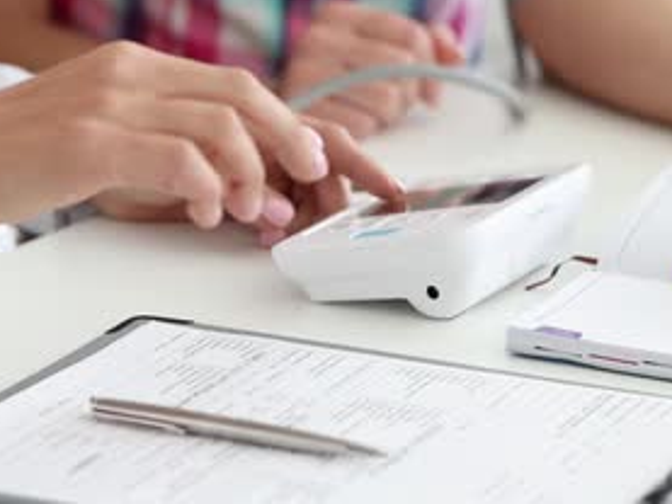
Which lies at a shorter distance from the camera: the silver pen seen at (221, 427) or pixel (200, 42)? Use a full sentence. Measured from the camera, the closer of the silver pen seen at (221, 427) and pixel (200, 42) is the silver pen seen at (221, 427).
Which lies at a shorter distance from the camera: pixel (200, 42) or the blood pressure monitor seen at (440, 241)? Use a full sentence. Measured from the camera, the closer of pixel (200, 42) and the blood pressure monitor seen at (440, 241) is the blood pressure monitor seen at (440, 241).
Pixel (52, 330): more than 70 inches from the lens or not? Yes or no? no
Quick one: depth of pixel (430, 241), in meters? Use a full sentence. Pixel (430, 241) sits 1.336 meters from the camera.
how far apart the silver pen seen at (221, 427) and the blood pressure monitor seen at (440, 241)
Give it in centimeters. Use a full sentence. The 3D distance between the silver pen seen at (221, 427) and the blood pressure monitor seen at (440, 241) comes to 19.0 centimeters.
